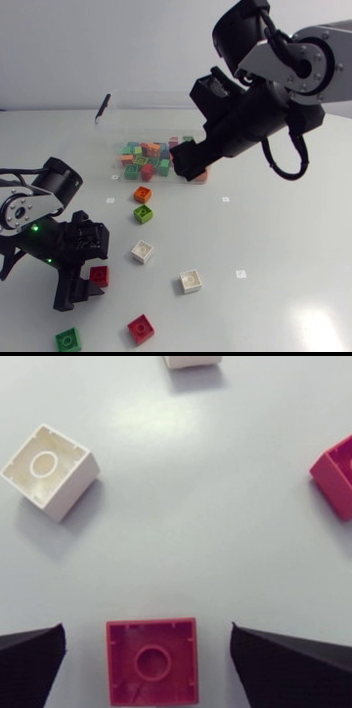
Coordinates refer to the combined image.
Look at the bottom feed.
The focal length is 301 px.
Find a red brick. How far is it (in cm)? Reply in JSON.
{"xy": [152, 662], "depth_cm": 10.5}
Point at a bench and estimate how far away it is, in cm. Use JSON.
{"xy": [239, 538], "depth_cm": 12.9}
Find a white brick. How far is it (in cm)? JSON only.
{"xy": [49, 469], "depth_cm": 12.1}
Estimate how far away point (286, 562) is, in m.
0.125
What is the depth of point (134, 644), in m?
0.107
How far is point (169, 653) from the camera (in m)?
0.103
